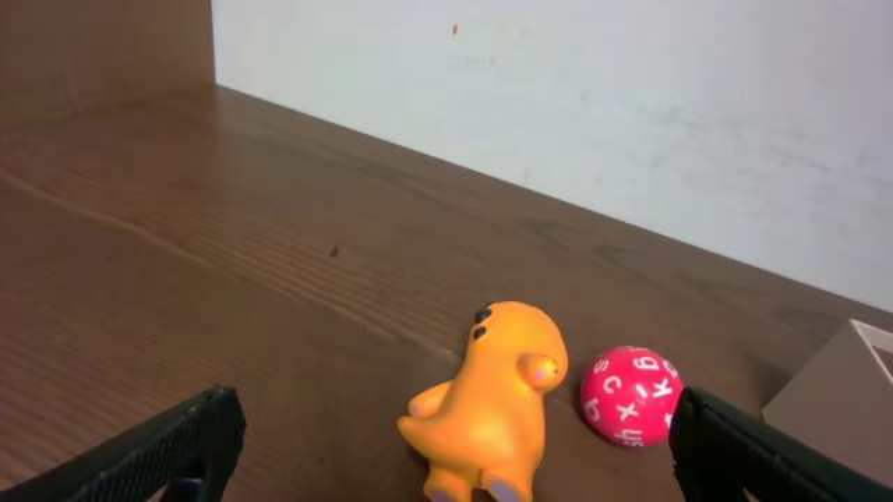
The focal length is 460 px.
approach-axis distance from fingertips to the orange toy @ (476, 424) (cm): 9.1
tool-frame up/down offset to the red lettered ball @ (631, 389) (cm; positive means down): 12.8
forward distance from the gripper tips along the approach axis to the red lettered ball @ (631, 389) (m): 0.144
